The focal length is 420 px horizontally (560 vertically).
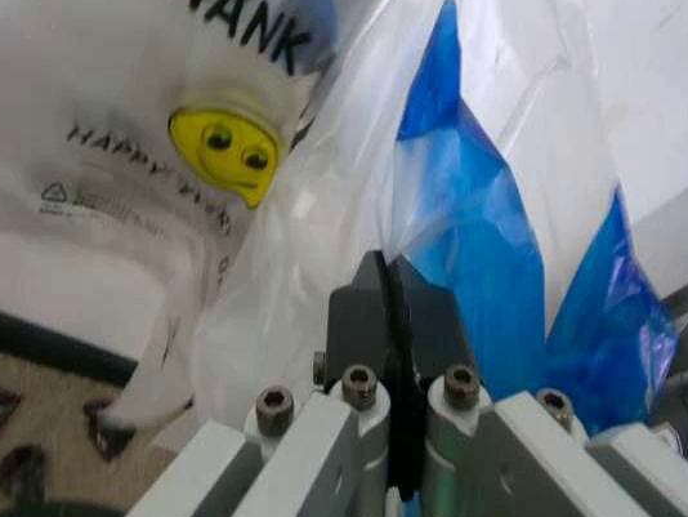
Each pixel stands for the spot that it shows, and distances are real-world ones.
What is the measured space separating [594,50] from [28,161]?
0.509m

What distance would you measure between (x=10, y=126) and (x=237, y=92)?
176 millimetres

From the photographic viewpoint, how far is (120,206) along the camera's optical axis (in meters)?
0.391

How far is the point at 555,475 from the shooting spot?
0.204 ft

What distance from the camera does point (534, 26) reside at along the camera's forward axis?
36.8 centimetres

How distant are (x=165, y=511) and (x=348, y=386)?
1.54 inches

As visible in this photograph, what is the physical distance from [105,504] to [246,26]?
1.506 feet

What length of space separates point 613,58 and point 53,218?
0.545 metres

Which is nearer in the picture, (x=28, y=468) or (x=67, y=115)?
(x=67, y=115)

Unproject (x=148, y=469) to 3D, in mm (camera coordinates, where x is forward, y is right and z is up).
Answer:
(558, -264, -214)

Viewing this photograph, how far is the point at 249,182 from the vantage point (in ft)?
1.238

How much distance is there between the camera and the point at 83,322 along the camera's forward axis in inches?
19.08

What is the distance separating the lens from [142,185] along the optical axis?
0.378 m

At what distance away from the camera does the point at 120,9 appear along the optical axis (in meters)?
0.278

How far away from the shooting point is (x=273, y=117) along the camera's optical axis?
34.9 centimetres

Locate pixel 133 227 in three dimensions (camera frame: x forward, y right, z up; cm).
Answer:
(40.9, -20.5, 2.2)

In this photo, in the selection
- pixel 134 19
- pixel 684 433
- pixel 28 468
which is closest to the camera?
pixel 134 19

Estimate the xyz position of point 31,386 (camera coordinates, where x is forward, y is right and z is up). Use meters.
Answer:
(0.490, -0.370, -0.113)

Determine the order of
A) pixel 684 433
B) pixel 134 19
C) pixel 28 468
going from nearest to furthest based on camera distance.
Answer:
pixel 134 19, pixel 28 468, pixel 684 433

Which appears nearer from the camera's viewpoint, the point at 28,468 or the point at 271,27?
the point at 271,27

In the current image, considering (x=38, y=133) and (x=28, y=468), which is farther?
(x=28, y=468)

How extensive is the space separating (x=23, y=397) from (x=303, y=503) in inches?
22.11

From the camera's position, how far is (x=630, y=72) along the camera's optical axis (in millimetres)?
421
